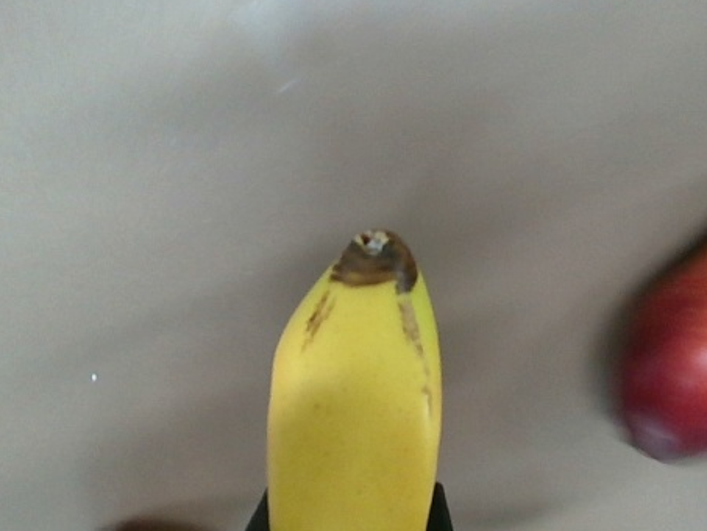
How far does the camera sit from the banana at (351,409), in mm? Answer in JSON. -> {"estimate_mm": 117}
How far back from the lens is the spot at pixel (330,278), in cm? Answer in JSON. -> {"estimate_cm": 12.5}
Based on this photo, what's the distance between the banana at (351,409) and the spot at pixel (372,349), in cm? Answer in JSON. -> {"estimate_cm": 1.2}
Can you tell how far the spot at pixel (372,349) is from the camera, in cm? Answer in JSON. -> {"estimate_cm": 11.7}
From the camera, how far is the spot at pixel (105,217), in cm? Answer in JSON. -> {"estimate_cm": 23.9}
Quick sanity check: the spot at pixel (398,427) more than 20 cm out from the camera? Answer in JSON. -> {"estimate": false}
